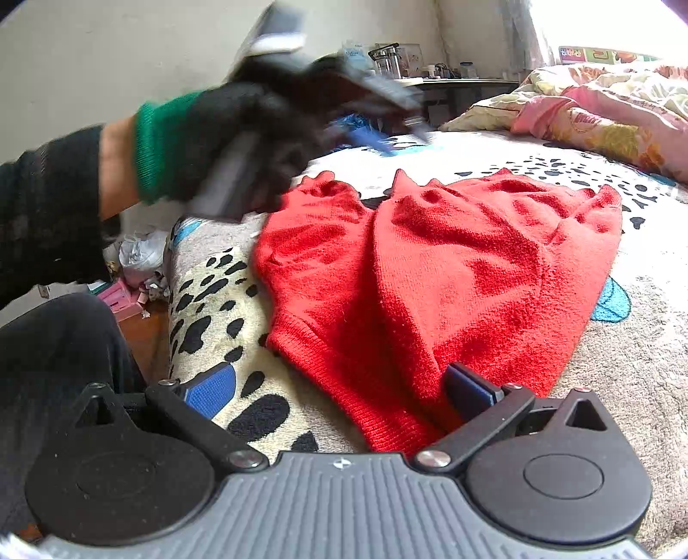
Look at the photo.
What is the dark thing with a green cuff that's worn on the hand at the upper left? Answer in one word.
Glove
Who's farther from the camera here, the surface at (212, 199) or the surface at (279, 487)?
the surface at (212, 199)
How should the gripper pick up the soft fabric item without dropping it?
Pinch a raised fold firmly between the fingers and lift slowly so the cloth doesn't slip out.
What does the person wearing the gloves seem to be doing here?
They seem to be using hand-held grippers to handle or fold a piece of clothing on a bed.
